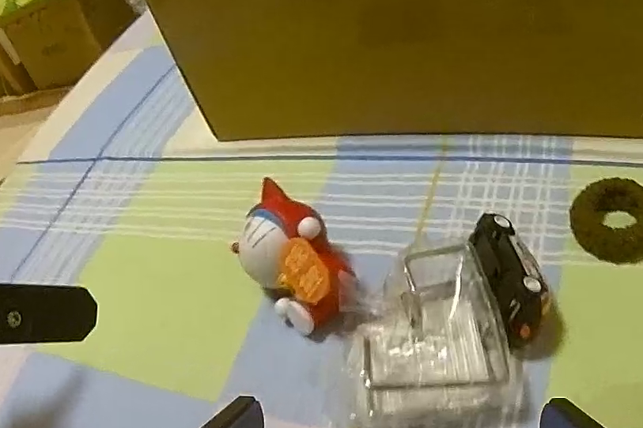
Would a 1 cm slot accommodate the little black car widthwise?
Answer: no
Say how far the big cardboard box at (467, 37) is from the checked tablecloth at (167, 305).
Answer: Roughly 21.8 cm in a straight line.
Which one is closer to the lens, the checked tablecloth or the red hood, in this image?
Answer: It's the red hood.
